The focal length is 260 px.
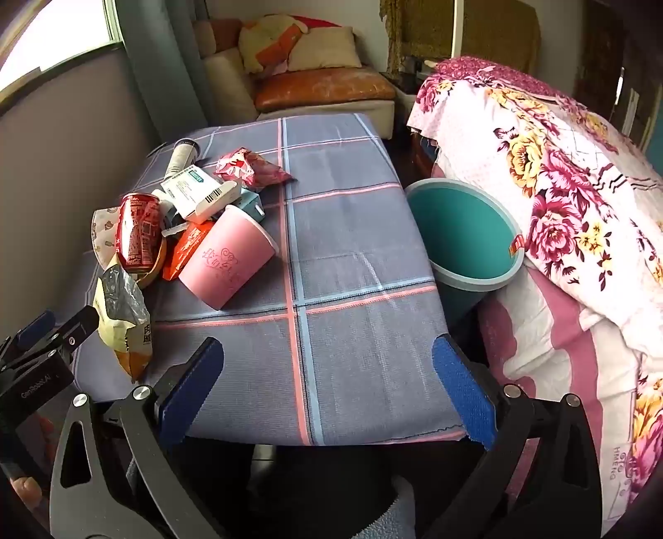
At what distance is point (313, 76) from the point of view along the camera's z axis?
1.023 meters

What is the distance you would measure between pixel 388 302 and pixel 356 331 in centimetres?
4.4

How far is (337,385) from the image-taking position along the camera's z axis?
200 mm

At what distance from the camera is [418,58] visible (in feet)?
3.708

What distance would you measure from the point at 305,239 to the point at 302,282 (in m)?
0.059

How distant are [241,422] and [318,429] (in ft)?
0.222

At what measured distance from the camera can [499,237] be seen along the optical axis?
15.87 inches

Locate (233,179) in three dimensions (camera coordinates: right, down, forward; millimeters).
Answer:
(-120, -113, 298)

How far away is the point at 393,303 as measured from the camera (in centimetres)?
24.0

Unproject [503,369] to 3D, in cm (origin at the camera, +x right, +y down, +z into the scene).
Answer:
(31.2, 18.0, 34.5)

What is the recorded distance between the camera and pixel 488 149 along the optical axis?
0.397 m

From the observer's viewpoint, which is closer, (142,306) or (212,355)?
(212,355)

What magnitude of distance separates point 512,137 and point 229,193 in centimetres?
49.1

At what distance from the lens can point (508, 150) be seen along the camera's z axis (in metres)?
0.351

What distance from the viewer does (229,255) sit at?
0.215 meters

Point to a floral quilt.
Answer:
[560, 187]

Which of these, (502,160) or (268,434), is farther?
(502,160)

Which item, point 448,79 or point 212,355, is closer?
point 212,355
